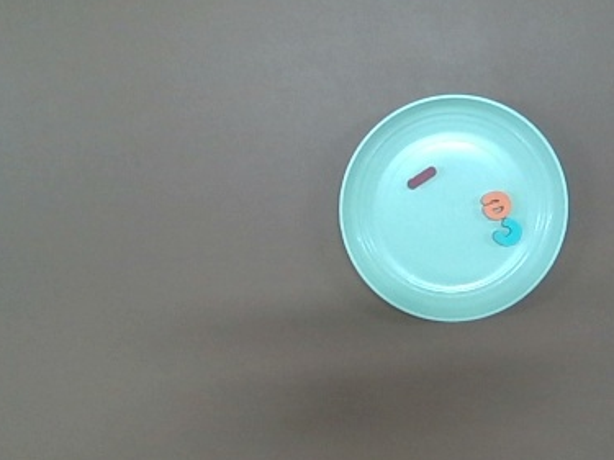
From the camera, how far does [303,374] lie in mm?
600

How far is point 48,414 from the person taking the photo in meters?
0.64

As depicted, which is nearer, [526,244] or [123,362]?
[526,244]

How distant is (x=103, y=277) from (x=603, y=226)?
464mm

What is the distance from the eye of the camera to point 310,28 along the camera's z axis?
1.857ft

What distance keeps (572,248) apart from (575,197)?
0.05m

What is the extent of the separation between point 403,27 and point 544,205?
199 mm

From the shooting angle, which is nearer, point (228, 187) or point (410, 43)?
point (410, 43)

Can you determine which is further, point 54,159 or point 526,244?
point 54,159

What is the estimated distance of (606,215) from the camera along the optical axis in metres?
0.55

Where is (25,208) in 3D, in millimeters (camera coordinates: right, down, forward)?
(-260, -19, 620)

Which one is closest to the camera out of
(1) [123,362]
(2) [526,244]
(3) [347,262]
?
(2) [526,244]

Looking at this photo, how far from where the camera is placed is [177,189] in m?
0.60

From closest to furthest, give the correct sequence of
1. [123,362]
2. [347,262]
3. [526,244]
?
[526,244] < [347,262] < [123,362]

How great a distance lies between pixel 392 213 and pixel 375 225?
0.02 m

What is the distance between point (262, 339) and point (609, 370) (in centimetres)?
32.6

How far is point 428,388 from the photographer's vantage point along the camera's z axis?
0.58 m

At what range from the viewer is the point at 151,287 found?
0.61m

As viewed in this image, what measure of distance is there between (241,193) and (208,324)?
12.8cm

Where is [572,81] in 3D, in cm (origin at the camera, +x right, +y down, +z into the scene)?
(23.3, -13.1, 53.8)

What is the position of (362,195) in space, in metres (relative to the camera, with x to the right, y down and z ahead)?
(0.050, -0.030, 0.560)

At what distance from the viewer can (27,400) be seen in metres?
0.64

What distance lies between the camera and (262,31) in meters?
0.57
